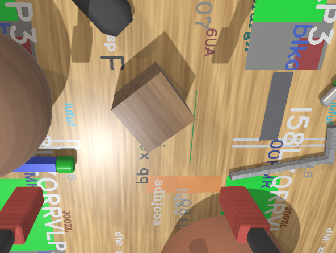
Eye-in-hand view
Lining my fingers up with the cube takes a sideways move of 9 mm to the right.
The cube appears at a camera distance of 126 mm.
Aiming the tool tip at the plug at (102, 7) without moving forward requires 12 mm to the left and 59 mm up.
In the photo, the hex key is found to the right of the gripper.
To line the gripper up with the cube in its own frame, it must move 17 mm up.
The approach-axis offset between the TCP and the plug at (102, 7) is 57 mm.
The gripper's remaining advance to be level with the hex key is 66 mm.
